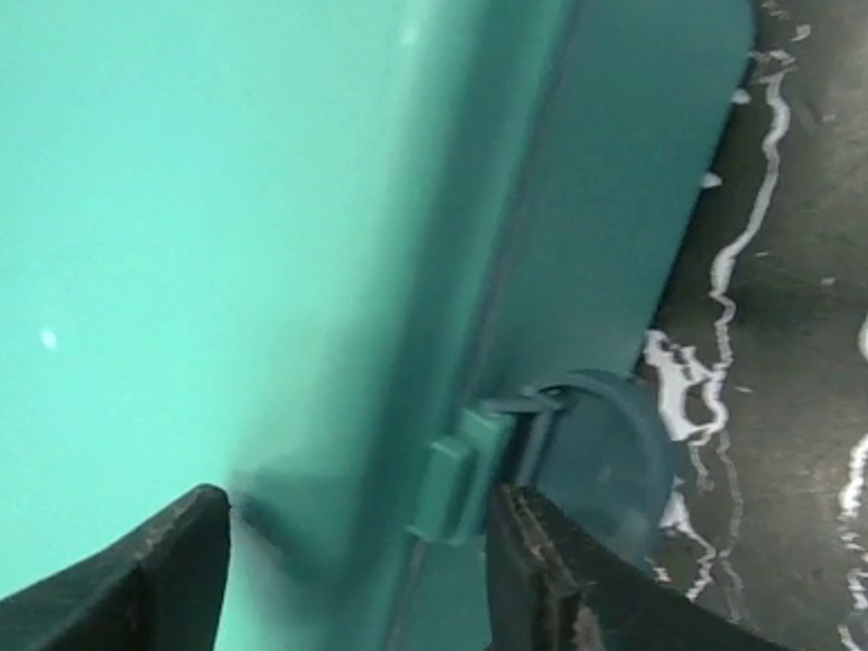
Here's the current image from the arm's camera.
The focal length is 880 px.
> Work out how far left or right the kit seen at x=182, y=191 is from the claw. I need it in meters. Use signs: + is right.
-0.028
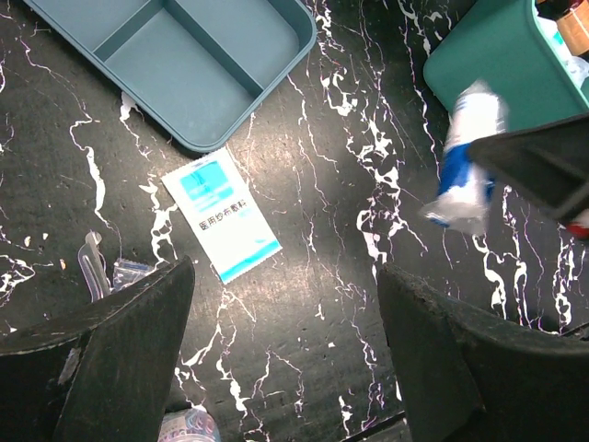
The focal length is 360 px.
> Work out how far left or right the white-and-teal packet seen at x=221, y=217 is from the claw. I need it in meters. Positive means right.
-0.055
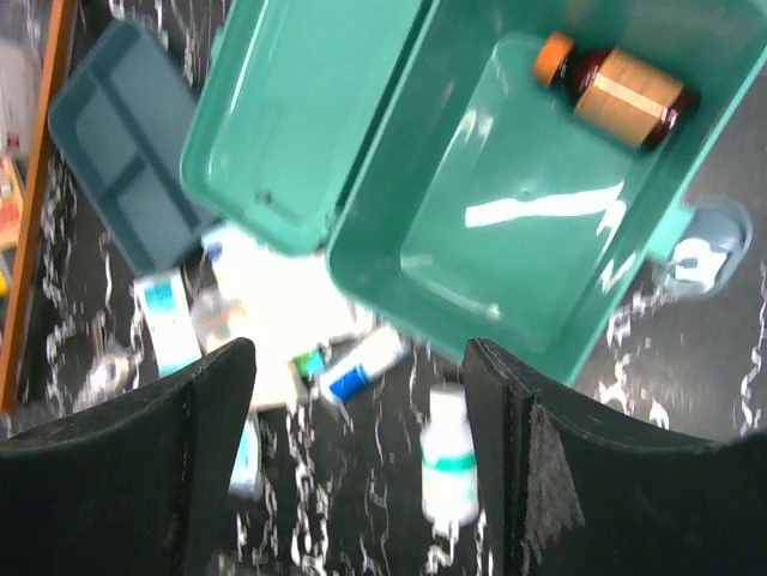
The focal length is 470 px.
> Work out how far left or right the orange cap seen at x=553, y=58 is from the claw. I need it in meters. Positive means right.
+0.125
